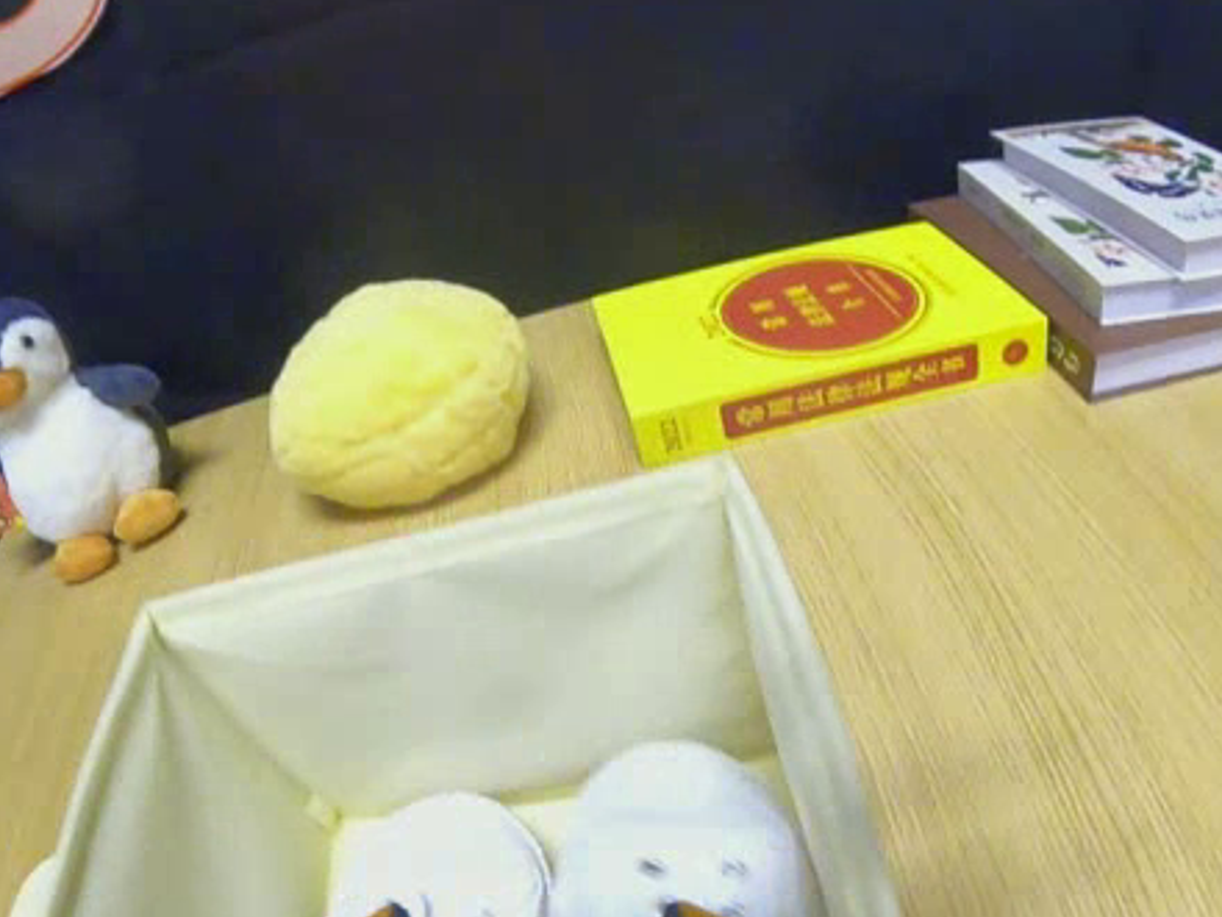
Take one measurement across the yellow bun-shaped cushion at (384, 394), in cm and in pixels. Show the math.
True span: about 15.1 cm
Edge pixels: (273, 394), (526, 394)
Span in pixels = 526 - 273 = 253 px
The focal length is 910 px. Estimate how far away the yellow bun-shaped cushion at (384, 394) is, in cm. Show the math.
Depth = focal length * true span / span in pixels = 910 * 15.1 / 253 = 54.3 cm
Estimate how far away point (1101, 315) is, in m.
0.455
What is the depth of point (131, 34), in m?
0.600
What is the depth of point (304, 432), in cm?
52.0
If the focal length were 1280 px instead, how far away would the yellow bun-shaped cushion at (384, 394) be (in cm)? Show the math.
Depth = focal length * true span / span in pixels = 1280 * 15.1 / 253 = 76.4 cm
